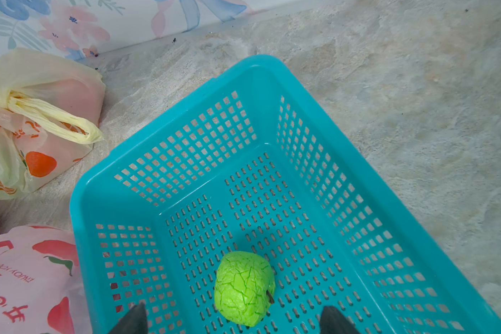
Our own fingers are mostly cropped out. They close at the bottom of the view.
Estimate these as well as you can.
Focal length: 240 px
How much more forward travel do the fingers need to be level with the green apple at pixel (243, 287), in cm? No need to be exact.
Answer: 10 centimeters
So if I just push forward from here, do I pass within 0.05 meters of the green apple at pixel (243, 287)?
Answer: Nope
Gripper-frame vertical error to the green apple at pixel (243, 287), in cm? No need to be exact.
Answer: 10 centimeters down
